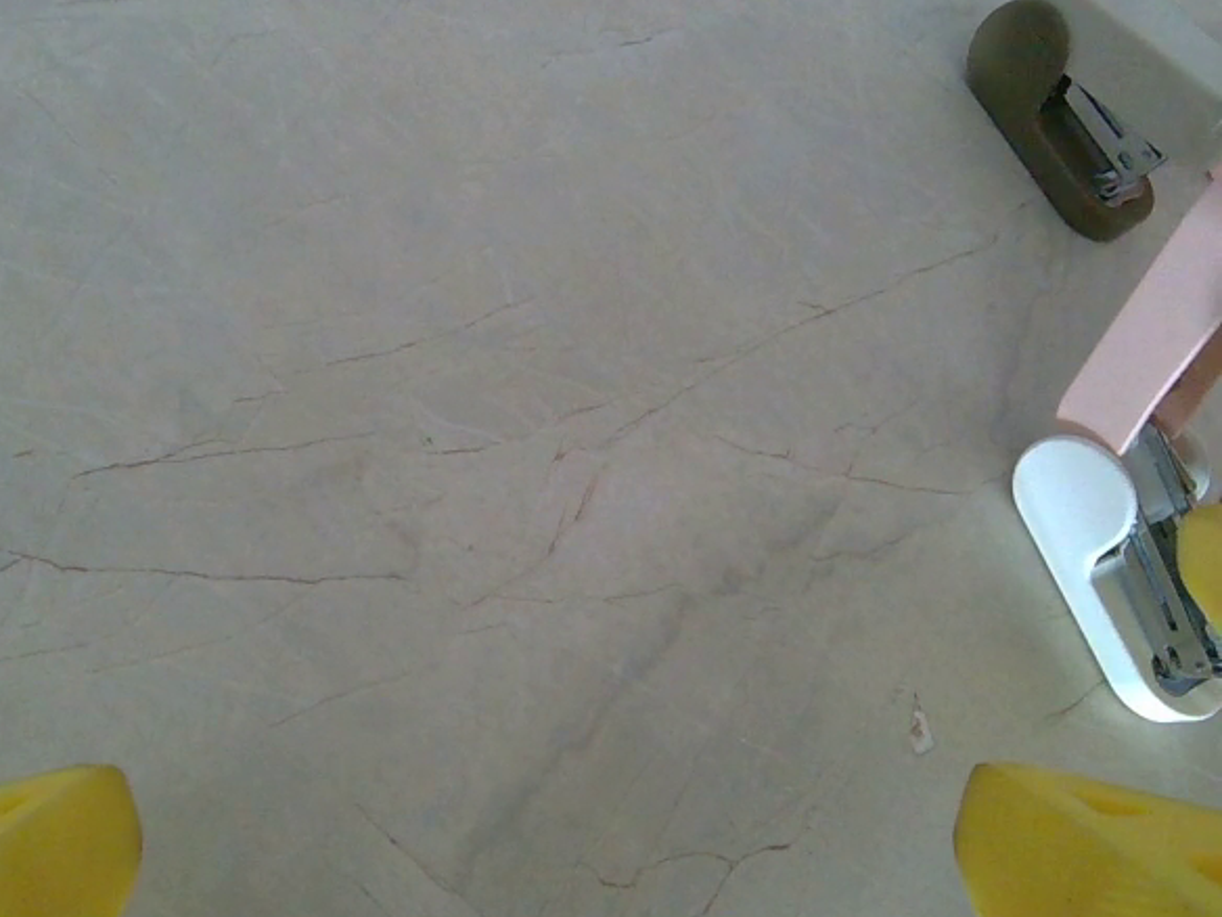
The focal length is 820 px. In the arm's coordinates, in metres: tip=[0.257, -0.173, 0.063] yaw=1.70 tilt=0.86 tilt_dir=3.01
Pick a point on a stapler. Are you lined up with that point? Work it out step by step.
Stapler: pixel (1099, 86)
Where the gripper would land if lowered straight down: (467, 811)
Offset right in the picture ~ 0.148 m
Offset up in the picture ~ 0.165 m
Picture right, in the arm's axes = (cos(yaw), sin(yaw)) = (cos(1.70), sin(1.70)) = (-0.129, 0.992)
Picture up, in the arm's axes = (-sin(yaw), cos(yaw)) = (-0.992, -0.129)
Move = offset right * picture right + offset up * picture up = 0.148 * (-0.129, 0.992) + 0.165 * (-0.992, -0.129) = (-0.183, 0.126) m
New position = tip + move = (0.257, -0.173) + (-0.183, 0.126) = (0.074, -0.047) m
Length of the move = sqrt((-0.183)**2 + 0.126**2) = 0.222 m
Lined up (within 0.02 m)? 0.222 >= 0.02, so no
